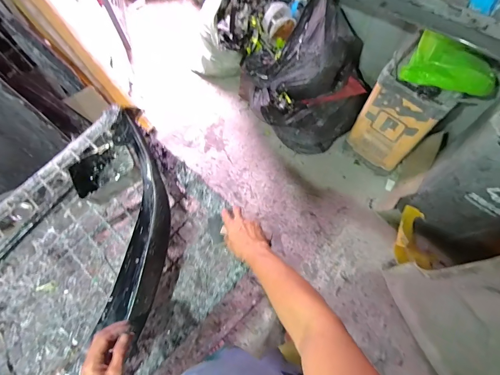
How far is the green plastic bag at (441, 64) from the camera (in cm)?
101.8
